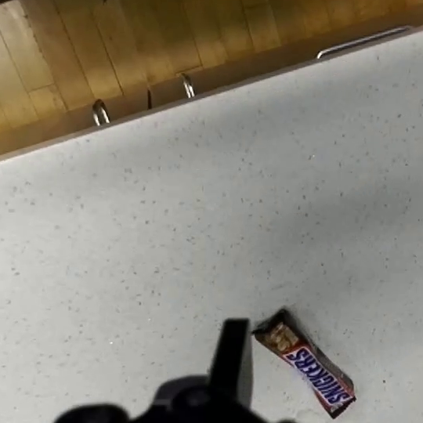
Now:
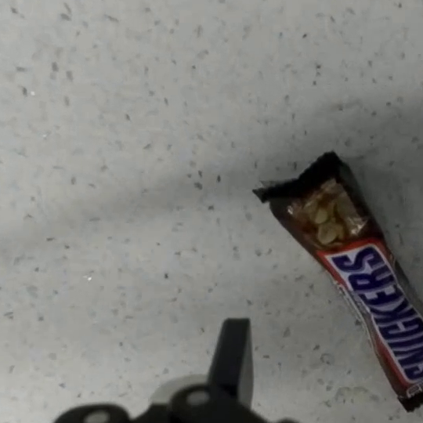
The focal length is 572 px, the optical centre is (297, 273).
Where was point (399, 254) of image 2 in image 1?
[319, 345]
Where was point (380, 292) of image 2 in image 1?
[309, 367]
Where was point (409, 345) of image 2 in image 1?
[327, 388]
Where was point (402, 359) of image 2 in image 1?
[325, 395]
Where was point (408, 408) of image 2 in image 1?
[333, 417]
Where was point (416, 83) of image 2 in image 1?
[314, 271]
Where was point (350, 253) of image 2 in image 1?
[293, 352]
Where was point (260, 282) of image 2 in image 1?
[253, 367]
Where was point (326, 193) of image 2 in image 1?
[279, 329]
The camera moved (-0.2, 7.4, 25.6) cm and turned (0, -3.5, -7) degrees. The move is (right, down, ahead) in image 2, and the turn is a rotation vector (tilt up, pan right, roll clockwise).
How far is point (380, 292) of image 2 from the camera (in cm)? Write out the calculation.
Match in image 1: (309, 367)
Lens distortion: small
Corrected for the turn = (309, 367) rotated by (0, 3.5, 7) degrees = (332, 370)
Shift in y = 370 - 292 = 78 px
Pixels from centre = 370 - 273 = 97 px
Depth = (focal length * move down - pixels from centre * move ahead) / shift = (572 * 7.4 - 97 * 25.6) / 78 = (4232.8 - 2483.2) / 78 = 1749.6 / 78 = 22.4 cm
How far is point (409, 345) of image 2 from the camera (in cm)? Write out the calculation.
Match in image 1: (327, 388)
Lens distortion: small
Corrected for the turn = (327, 388) rotated by (0, 3.5, 7) degrees = (348, 393)
Shift in x = 348 - 409 = -61 px
Pixels from centre = 348 - 297 = 51 px
Depth = (focal length * move right - pixels from centre * move ahead) / shift = (572 * (-0.2) - 51 * 25.6) / (-61) = (-114.4 - 1305.6) / (-61) = -1420 / (-61) = 23.3 cm
